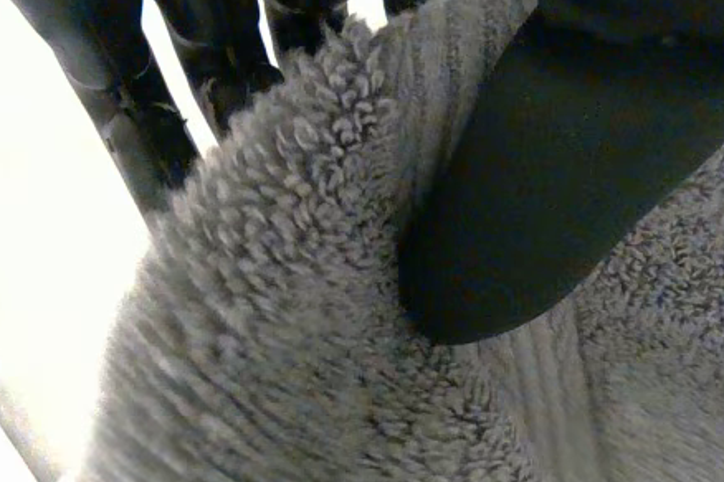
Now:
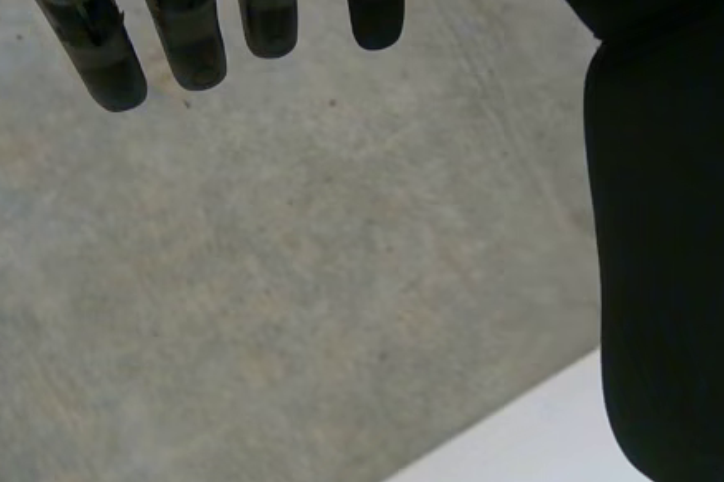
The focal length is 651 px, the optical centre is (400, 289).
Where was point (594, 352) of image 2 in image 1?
hidden
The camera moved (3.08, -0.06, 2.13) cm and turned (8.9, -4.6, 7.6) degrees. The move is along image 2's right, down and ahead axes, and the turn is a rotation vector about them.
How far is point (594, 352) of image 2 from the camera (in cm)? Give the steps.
Match in image 1: hidden, so can't triangulate
Depth by eye ≈ 62.1 cm
